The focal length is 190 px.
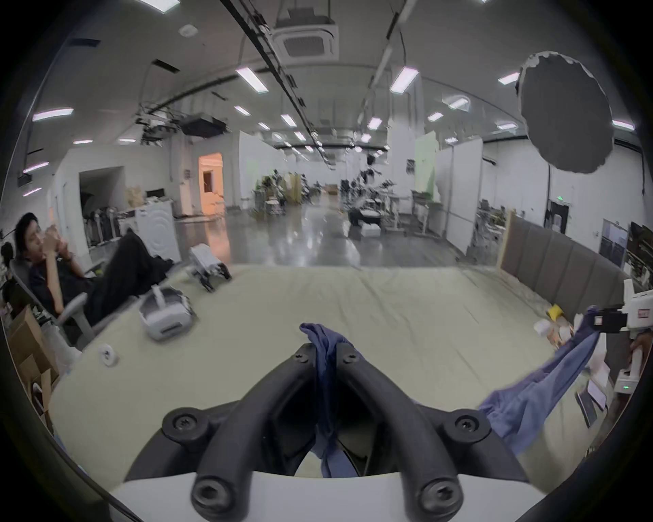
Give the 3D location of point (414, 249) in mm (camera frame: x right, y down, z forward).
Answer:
(1352, -185, 2773)

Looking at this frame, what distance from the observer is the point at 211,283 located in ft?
2.576

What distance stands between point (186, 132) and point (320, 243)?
241.72 inches

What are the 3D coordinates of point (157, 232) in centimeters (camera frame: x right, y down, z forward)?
(-197.7, -33.9, 166.7)

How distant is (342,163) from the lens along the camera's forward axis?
6340 mm

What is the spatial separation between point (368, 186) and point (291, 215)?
7.931ft

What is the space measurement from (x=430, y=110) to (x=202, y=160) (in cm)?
832.5

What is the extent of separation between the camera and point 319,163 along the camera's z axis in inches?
252.22

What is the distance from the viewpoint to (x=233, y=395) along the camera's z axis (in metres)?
0.324

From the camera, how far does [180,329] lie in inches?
18.34

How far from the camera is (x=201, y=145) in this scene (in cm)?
523.7

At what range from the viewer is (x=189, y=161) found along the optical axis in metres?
5.335

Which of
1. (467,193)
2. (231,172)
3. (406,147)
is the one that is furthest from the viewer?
(231,172)

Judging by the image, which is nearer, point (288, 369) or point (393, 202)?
point (288, 369)

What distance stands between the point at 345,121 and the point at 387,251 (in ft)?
19.958

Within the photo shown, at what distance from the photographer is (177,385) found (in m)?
0.305

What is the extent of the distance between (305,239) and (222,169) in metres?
5.029

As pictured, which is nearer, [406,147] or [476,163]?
[476,163]

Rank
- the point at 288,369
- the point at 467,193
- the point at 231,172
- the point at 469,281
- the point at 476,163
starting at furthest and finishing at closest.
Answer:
1. the point at 231,172
2. the point at 467,193
3. the point at 476,163
4. the point at 469,281
5. the point at 288,369

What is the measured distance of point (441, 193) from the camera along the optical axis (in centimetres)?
317.4

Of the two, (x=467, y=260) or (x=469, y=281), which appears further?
(x=467, y=260)

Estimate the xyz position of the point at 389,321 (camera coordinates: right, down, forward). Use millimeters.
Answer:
(205, 194, 586)

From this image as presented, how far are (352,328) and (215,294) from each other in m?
0.558
